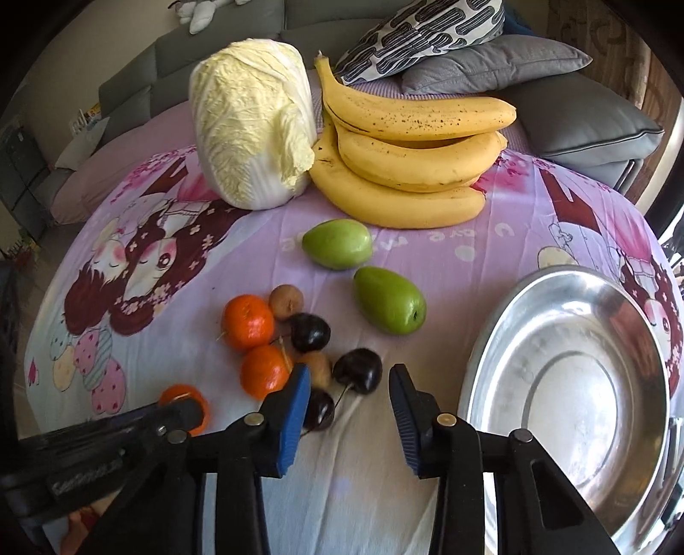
(1) i need the depth for the surface at 257,96
Solution: 12.9 centimeters
(2) How far is the surface at 451,134 from where the picture was taken?
Solution: 17.6 centimeters
(3) I wonder if the surface at 536,290 is further away from the camera than the surface at 275,281. (Y/N)
Solution: N
(4) depth from camera for the surface at 225,152
Solution: 16.4 centimeters
(5) So is the surface at 138,235 further from the camera than 10 centimeters, would you say? (Y/N)
Solution: Y
(6) If you measured straight from the surface at 536,290 to the surface at 346,460 with a ruler, what would you get?
Solution: 17.0 centimeters
(7) i need the depth for the surface at 346,460
Solution: 13.8 centimeters
(8) distance from the surface at 225,152 to the surface at 138,235?
Solution: 20.4 centimeters
